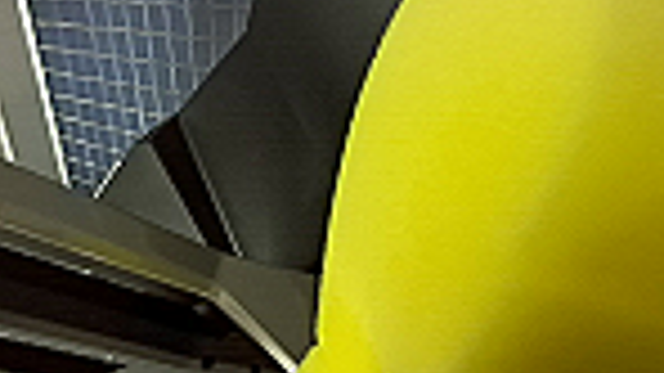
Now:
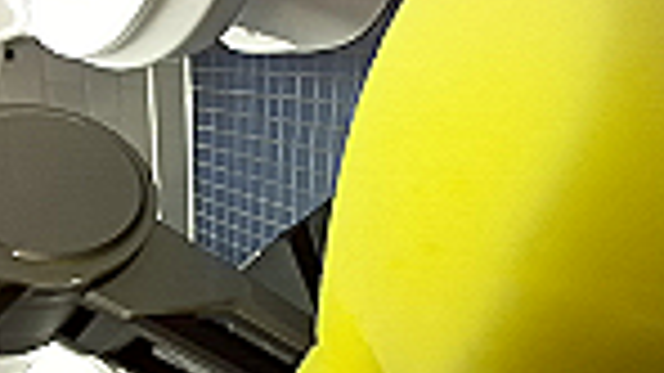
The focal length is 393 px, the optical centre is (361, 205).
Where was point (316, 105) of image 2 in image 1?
out of view
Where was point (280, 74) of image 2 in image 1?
out of view
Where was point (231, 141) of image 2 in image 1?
[84, 38]
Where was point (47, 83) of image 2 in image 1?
out of view
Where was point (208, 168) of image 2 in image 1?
[63, 77]
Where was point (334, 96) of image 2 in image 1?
out of view
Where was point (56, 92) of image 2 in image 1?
out of view
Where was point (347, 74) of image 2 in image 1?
out of view
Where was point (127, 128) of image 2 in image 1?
out of view
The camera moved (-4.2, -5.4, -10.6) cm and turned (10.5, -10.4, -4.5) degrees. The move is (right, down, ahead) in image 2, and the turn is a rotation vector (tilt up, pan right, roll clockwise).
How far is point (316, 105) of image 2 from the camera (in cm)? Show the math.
In image 1: out of view, so can't triangulate
Estimated depth ≈ 87.7 cm
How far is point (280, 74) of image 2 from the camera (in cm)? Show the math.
In image 1: out of view, so can't triangulate
Estimated depth ≈ 92.4 cm
